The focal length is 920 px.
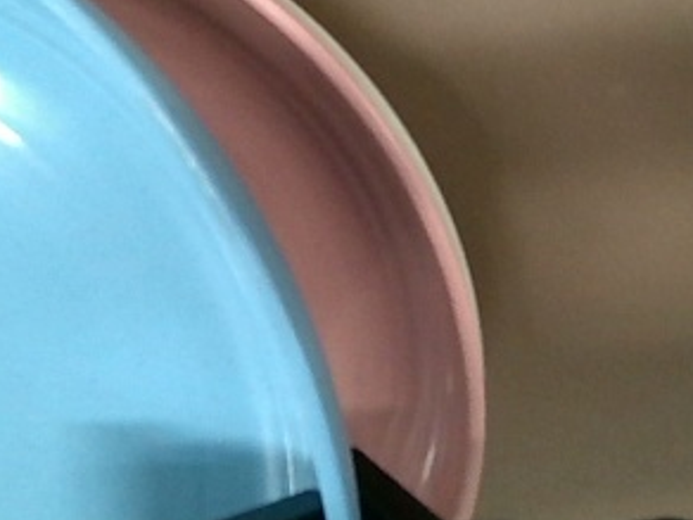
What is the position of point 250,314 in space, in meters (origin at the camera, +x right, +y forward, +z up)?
(-0.014, 0.143, -0.008)

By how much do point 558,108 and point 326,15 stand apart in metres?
0.051

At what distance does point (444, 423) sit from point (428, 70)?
0.241 ft

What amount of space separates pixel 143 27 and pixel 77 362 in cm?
7.4

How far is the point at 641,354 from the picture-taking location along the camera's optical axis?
197 mm

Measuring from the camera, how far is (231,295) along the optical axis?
0.468ft

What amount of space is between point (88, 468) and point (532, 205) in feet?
0.322

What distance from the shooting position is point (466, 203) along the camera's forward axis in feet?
0.635

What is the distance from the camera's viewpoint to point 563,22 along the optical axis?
0.176 metres

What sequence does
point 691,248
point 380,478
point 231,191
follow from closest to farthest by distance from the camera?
point 231,191 < point 380,478 < point 691,248

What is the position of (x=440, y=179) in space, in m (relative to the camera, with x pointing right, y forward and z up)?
(0.020, 0.193, 0.017)

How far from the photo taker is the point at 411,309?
194mm

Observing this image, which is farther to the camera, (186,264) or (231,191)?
(186,264)

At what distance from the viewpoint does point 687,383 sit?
19.7 cm

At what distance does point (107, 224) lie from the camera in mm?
146

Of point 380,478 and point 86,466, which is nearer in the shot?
point 380,478

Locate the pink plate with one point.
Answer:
(340, 195)

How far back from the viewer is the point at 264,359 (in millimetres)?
144
